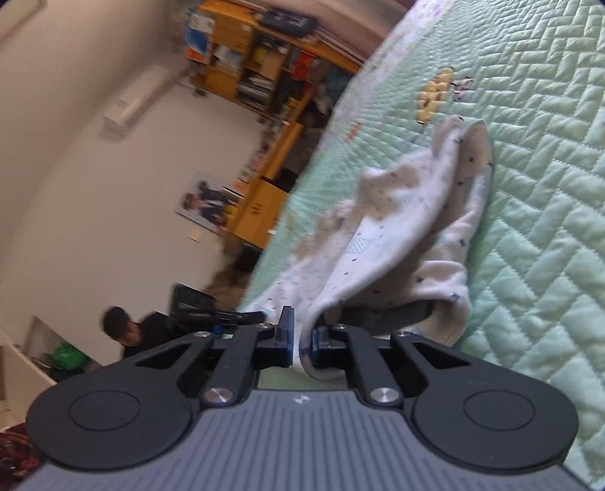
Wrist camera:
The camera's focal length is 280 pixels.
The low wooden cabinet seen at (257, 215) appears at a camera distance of 1.74 meters.
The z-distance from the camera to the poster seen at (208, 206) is 2.15 meters.
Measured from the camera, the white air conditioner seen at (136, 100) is 2.02 meters away.
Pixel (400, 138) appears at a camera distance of 0.35 meters.
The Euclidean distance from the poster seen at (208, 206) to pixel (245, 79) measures 1.24 meters.
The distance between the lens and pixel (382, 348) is 0.08 meters.
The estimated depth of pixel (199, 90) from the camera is 2.45 meters.
